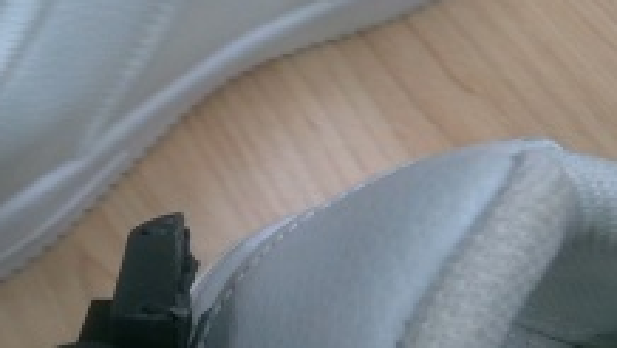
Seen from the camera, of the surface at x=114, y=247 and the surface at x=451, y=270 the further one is the surface at x=114, y=247.
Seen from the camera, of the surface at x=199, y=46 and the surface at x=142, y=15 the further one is the surface at x=199, y=46.
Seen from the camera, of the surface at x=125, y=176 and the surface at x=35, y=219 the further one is the surface at x=125, y=176.
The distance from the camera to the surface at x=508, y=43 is 8.5 inches.
